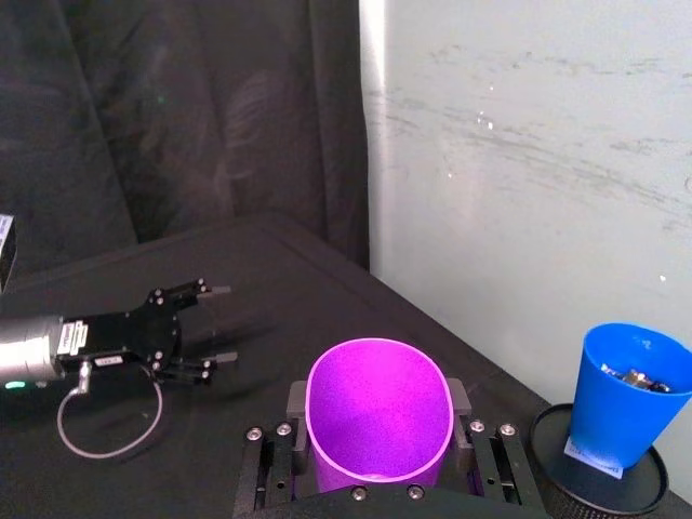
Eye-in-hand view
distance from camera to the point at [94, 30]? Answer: 63.6 cm
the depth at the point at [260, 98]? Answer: 78.8 cm
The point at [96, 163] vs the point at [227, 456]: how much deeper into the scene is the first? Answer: 29.4 cm
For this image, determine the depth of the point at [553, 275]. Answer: 70.3 cm
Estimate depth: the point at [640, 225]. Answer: 56.0 cm
